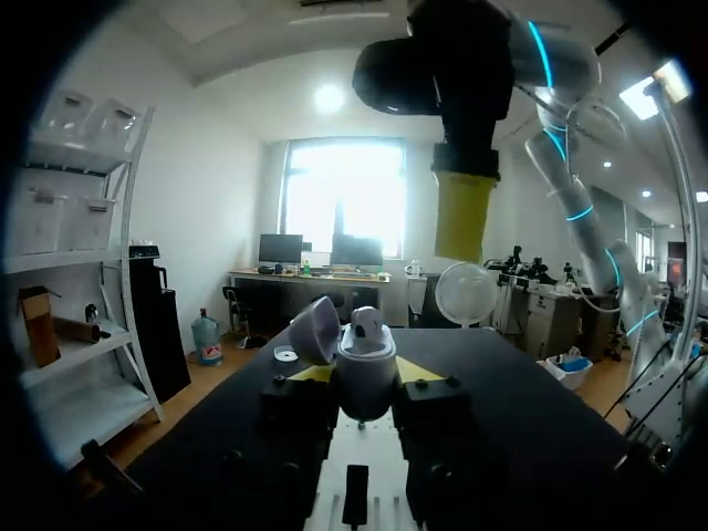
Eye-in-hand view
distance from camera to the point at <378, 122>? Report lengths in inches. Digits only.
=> 91.0
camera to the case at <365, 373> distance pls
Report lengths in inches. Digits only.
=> 3.5
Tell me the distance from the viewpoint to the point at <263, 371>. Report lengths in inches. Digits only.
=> 16.3
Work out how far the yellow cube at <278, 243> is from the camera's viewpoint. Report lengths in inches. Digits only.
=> yellow cube not visible
